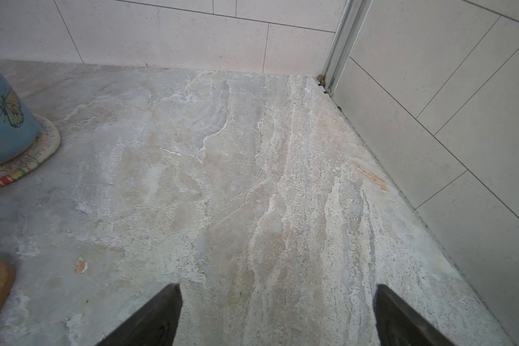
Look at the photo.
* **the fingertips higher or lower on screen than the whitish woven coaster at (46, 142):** lower
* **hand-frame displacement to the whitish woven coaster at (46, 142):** left 22.6cm, then up 3.2cm, then forward 13.8cm
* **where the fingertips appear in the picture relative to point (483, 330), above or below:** above
